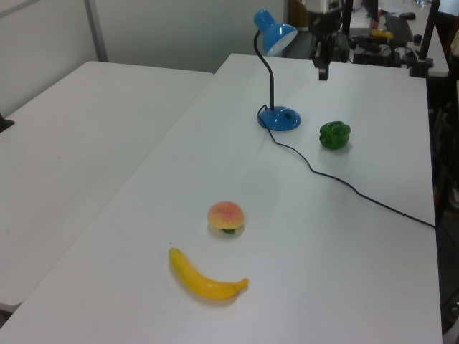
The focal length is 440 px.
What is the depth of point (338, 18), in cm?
99.6
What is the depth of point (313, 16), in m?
0.99
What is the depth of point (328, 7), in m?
0.96
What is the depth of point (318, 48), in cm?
102.1
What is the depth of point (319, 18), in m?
0.99
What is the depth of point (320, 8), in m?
0.96
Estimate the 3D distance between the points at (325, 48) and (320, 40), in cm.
3.0
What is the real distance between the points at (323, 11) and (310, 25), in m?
0.06
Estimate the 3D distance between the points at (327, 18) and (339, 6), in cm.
3.6
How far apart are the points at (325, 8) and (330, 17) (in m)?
0.03
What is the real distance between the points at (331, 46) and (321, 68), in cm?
5.6
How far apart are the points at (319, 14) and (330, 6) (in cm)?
4.6
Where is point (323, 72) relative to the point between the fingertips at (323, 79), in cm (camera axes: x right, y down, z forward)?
-0.7, -1.1, -2.5
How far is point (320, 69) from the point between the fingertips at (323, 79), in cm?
3.6
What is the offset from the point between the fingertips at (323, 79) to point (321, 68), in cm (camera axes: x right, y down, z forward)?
-1.2, -2.0, -3.1
